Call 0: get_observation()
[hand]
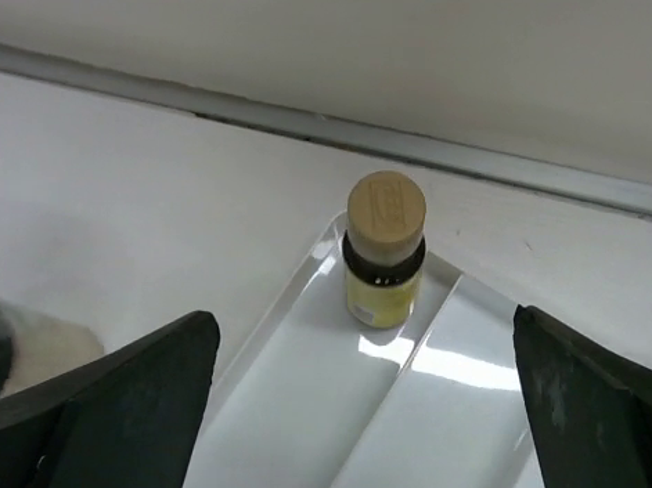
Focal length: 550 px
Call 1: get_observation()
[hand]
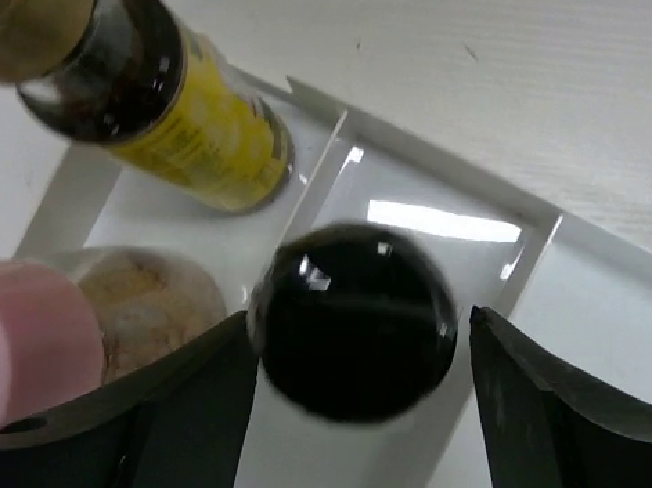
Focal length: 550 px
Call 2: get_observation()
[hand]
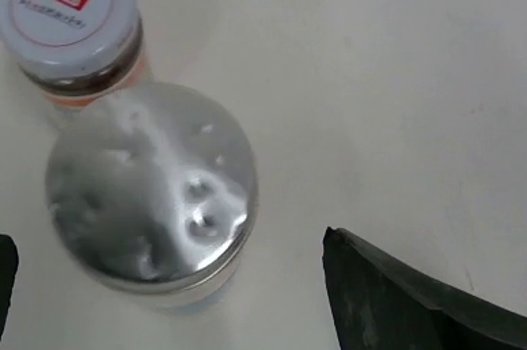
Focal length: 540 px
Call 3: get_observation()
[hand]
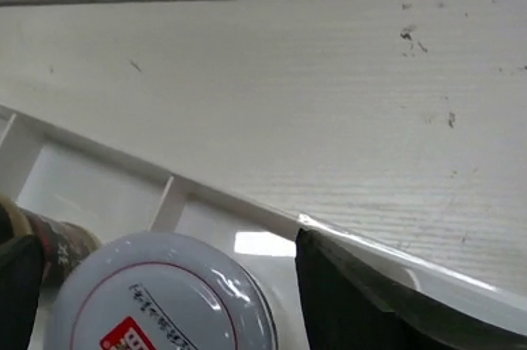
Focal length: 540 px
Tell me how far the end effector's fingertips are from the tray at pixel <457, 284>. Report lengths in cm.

~10.3 cm

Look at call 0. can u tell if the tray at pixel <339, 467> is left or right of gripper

left

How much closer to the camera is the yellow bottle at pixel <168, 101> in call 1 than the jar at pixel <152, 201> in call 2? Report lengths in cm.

2.5 cm

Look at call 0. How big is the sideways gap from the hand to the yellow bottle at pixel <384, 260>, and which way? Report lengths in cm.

0.6 cm to the right

